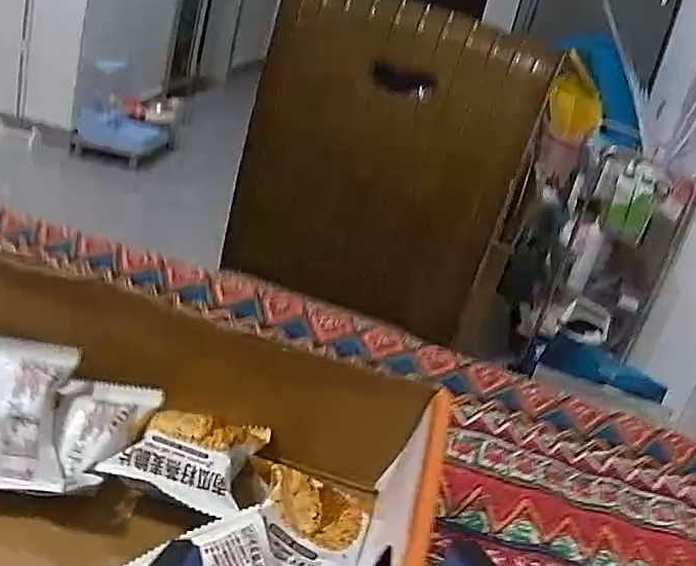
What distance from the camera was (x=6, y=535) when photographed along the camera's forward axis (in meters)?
0.276

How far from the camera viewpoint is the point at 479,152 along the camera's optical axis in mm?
999

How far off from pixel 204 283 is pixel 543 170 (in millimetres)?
1988

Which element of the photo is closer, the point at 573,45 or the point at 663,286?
the point at 663,286

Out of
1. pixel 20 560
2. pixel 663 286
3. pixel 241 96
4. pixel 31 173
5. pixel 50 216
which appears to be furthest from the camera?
pixel 241 96

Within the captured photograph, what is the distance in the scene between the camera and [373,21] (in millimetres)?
1010

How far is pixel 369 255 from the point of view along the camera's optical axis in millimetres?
1066

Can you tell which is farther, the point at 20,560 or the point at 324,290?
the point at 324,290

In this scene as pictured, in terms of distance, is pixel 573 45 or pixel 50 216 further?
pixel 573 45

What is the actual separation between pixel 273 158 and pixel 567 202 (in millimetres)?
1218

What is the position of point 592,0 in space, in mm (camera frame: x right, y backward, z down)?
(876, -2532, -1035)

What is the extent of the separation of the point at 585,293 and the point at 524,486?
159.9cm

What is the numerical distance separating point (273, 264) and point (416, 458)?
0.804 metres

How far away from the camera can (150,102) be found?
3027 mm

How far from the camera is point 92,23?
2561mm

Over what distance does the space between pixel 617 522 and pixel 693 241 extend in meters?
1.440

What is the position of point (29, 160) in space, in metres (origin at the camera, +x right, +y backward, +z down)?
(-1.112, -2.509, -0.453)

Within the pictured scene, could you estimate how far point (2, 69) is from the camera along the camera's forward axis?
8.572 ft

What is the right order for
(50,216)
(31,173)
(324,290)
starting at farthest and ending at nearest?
(31,173) > (50,216) > (324,290)

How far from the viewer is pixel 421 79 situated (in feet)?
3.316

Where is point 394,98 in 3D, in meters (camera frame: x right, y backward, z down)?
(0.063, -1.009, -0.250)

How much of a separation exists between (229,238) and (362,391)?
785 millimetres

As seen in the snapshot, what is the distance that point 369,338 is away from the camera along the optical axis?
50.1 cm
